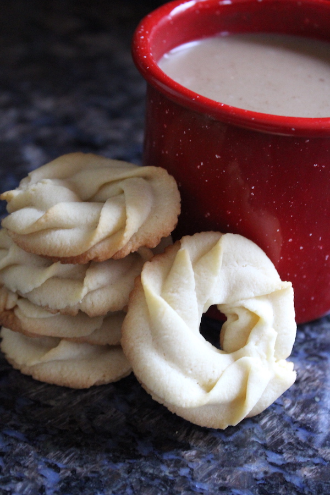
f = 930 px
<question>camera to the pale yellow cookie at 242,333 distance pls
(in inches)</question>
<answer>11.1</answer>
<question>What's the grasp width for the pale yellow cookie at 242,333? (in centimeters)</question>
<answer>5.8</answer>
